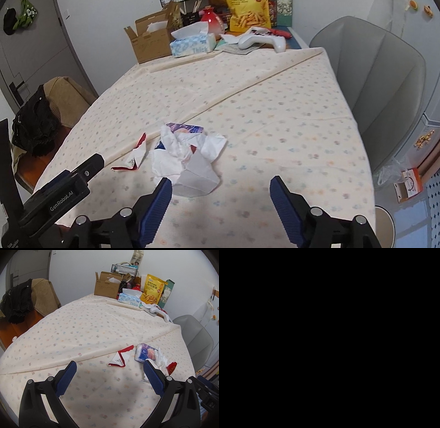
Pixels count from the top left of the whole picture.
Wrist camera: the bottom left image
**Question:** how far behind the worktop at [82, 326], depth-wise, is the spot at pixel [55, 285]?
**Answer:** Approximately 0.758 meters

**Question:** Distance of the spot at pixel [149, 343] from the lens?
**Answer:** Approximately 0.269 meters

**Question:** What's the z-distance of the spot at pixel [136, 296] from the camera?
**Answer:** Approximately 0.479 meters

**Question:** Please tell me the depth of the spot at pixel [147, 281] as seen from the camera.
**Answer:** Approximately 0.580 meters

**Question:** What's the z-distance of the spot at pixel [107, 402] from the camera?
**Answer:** Approximately 0.125 meters

